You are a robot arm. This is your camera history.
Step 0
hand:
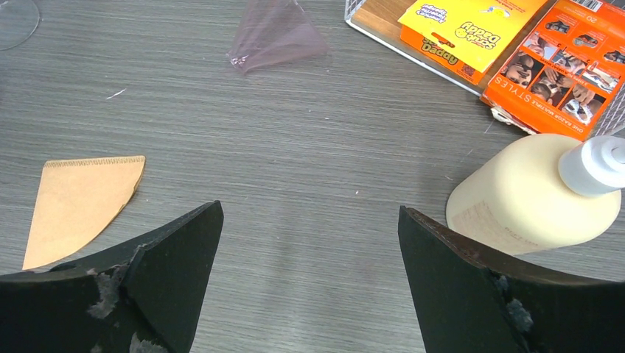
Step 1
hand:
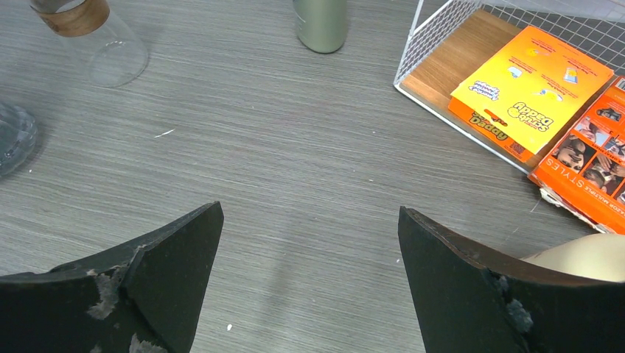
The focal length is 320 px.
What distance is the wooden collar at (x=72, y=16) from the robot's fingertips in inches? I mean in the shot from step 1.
roughly 14.8 in
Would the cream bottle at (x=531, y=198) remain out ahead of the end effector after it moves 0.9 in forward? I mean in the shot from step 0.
Yes
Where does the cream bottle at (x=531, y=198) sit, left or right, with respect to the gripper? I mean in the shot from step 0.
I'm going with right.
